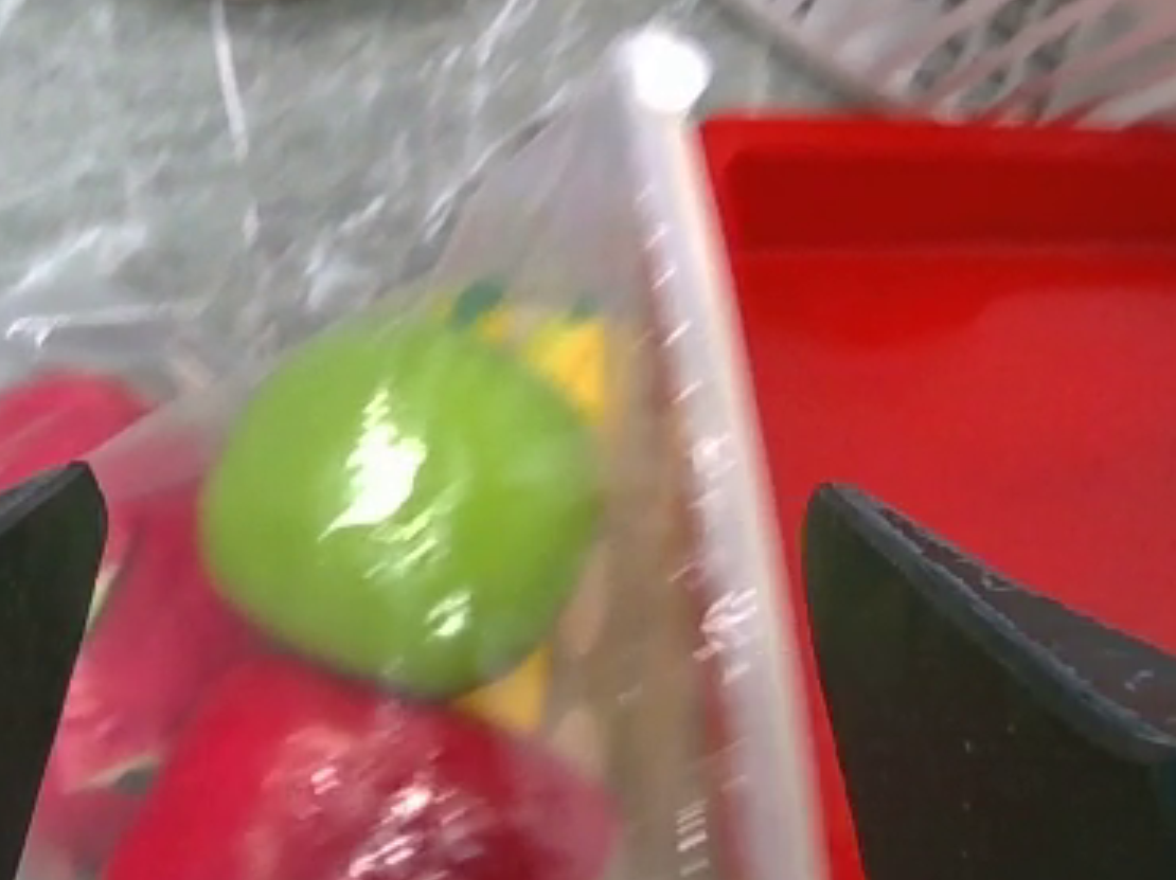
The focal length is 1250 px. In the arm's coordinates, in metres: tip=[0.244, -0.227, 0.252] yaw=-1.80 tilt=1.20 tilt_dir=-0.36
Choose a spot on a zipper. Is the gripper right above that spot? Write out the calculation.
Zipper: at (710, 544)
Where the gripper would land: (296, 588)
Offset right in the picture ≈ 0.079 m
Offset up in the picture ≈ 0.011 m
Picture right, in the arm's axes = (cos(yaw), sin(yaw)) = (cos(-1.80), sin(-1.80)) = (-0.227, -0.974)
Picture up, in the arm's axes = (-sin(yaw), cos(yaw)) = (0.974, -0.227)
Move = offset right × picture right + offset up × picture up = 0.079 × (-0.227, -0.974) + 0.011 × (0.974, -0.227) = (-0.007, -0.079) m
New position = tip + move = (0.244, -0.227) + (-0.007, -0.079) = (0.237, -0.306) m
Distance to move = √((-0.007)² + (-0.079)²) = 0.079 m
Lined up (within 0.02 m)? 0.079 ≥ 0.02, so no
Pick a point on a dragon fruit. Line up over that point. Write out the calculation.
Dragon fruit: at (325, 859)
Where the gripper would land: (296, 588)
Offset right in the picture ≈ 0.008 m
Offset up in the picture ≈ -0.048 m
Picture right, in the arm's axes = (cos(yaw), sin(yaw)) = (cos(-1.80), sin(-1.80)) = (-0.227, -0.974)
Picture up, in the arm's axes = (-sin(yaw), cos(yaw)) = (0.974, -0.227)
Move = offset right × picture right + offset up × picture up = 0.008 × (-0.227, -0.974) + (-0.048) × (0.974, -0.227) = (-0.049, 0.003) m
New position = tip + move = (0.244, -0.227) + (-0.049, 0.003) = (0.195, -0.224) m
Distance to move = √((-0.049)² + 0.003²) = 0.049 m
Lined up to begin with (within 0.02 m)? 0.049 ≥ 0.02, so no
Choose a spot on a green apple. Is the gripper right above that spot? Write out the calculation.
Green apple: at (398, 500)
Where the gripper would land: (296, 588)
Offset right in the picture ≈ 0.018 m
Offset up in the picture ≈ 0.016 m
Picture right, in the arm's axes = (cos(yaw), sin(yaw)) = (cos(-1.80), sin(-1.80)) = (-0.227, -0.974)
Picture up, in the arm's axes = (-sin(yaw), cos(yaw)) = (0.974, -0.227)
Move = offset right × picture right + offset up × picture up = 0.018 × (-0.227, -0.974) + 0.016 × (0.974, -0.227) = (0.011, -0.021) m
New position = tip + move = (0.244, -0.227) + (0.011, -0.021) = (0.255, -0.248) m
Distance to move = √(0.011² + (-0.021)²) = 0.024 m
Lined up (within 0.02 m)? 0.024 ≥ 0.02, so no
